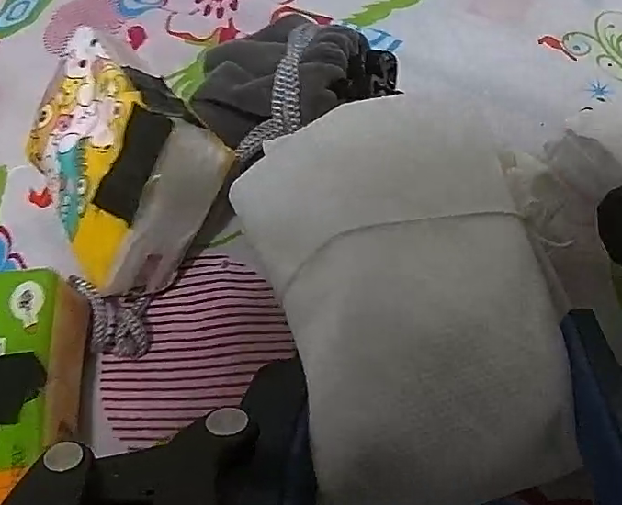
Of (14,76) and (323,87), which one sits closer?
(323,87)

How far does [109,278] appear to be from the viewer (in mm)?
142

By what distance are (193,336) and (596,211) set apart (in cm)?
11.1

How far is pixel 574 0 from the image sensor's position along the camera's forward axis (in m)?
0.205

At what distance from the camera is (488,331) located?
9.5cm

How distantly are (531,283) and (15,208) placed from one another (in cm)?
17.6

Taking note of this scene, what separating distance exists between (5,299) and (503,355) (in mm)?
121

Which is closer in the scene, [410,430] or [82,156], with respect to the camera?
[410,430]

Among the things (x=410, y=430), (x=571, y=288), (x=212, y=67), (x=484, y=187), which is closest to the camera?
(x=410, y=430)

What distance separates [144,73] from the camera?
0.513ft

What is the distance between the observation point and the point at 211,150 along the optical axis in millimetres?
141

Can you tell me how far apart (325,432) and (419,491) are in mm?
19

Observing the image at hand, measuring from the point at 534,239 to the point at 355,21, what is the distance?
0.456 ft

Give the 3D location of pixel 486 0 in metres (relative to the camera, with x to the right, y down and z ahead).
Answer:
(0.071, -0.106, 0.212)

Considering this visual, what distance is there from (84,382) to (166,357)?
0.027m

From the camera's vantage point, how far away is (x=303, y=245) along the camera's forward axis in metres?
0.104

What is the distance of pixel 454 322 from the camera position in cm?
9.4

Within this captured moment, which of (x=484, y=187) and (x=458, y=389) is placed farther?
(x=484, y=187)

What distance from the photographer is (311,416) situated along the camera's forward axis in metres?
0.089

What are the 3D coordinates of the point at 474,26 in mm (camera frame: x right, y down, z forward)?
(62, -89, 202)

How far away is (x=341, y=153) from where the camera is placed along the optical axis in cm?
11.0

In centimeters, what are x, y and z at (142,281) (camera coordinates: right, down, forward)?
(-4.6, 0.9, 14.9)

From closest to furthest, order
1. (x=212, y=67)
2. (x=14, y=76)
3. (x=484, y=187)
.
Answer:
(x=484, y=187) → (x=212, y=67) → (x=14, y=76)
